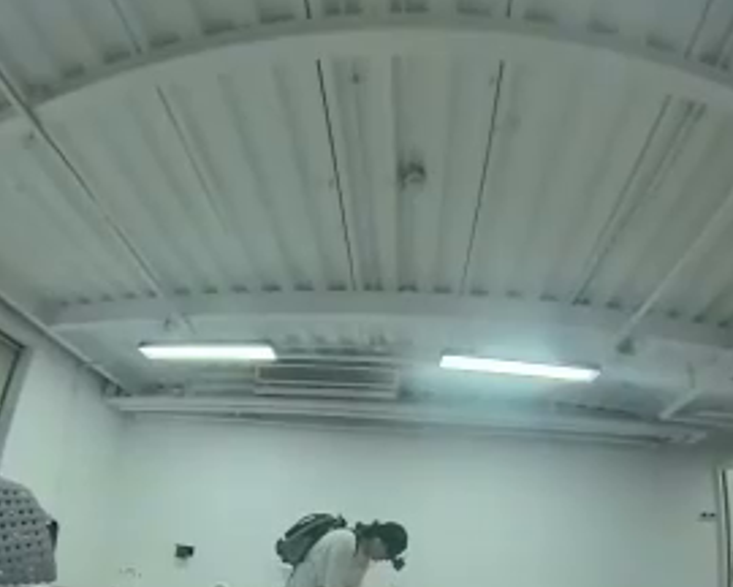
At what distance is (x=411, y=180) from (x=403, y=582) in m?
3.03

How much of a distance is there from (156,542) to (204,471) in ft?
2.86

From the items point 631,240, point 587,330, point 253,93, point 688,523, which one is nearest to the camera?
point 253,93

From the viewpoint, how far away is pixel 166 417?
3947mm

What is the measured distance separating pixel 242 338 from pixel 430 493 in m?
2.13

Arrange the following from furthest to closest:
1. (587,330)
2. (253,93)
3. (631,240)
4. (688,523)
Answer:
(688,523) → (587,330) → (631,240) → (253,93)

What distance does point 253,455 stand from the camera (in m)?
3.64

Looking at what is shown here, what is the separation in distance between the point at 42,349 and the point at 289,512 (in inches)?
105.28

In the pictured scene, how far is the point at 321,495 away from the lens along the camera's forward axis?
3.35m

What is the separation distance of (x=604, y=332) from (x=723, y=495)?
2.69 meters

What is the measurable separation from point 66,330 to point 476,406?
3581 mm

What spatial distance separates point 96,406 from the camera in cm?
357.9

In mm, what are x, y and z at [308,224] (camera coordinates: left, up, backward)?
(324, 396, -2423)

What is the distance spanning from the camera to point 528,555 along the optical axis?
2.91 meters

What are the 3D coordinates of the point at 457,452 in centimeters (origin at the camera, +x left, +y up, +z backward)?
(-85.9, -141.5, -353.1)

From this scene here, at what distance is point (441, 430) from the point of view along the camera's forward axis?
3.67 m

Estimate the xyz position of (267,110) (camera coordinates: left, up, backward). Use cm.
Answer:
(42.4, 83.2, -188.8)

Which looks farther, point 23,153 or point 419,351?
point 419,351

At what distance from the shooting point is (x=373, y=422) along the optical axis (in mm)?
3761

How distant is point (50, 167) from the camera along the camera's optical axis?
6.746 feet

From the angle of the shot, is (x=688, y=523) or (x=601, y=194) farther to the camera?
(x=688, y=523)

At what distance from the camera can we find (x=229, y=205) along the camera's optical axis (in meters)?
2.33

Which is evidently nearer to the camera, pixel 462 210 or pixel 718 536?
pixel 462 210
